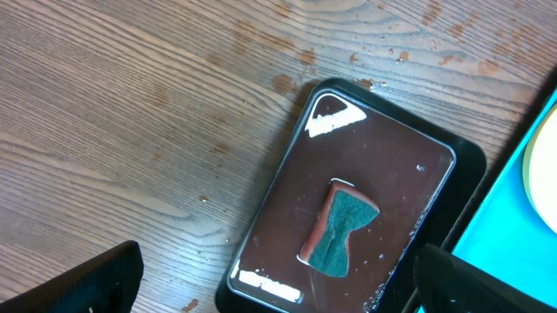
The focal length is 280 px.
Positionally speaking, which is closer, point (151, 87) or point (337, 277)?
point (151, 87)

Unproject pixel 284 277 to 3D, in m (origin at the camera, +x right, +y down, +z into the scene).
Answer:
(0.005, 0.141, 0.328)

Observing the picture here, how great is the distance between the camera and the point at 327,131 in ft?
0.990

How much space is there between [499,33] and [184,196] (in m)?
0.376

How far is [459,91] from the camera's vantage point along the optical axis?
11.77 inches

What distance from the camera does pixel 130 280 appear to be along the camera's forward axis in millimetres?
89

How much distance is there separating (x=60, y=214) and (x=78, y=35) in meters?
0.198

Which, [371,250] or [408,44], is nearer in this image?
[408,44]

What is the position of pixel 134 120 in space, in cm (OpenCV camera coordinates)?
(-15.6, -4.0, 30.3)

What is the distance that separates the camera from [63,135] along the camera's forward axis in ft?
1.001

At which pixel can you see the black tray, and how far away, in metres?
[471,161], 0.286 metres

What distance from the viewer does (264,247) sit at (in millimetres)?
322

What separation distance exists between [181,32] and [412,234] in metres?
0.334

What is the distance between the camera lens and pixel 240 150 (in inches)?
12.14

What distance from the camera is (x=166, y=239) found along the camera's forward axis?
0.324m

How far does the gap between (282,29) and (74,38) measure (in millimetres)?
216

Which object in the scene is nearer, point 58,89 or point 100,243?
point 58,89

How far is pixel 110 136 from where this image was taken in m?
0.305
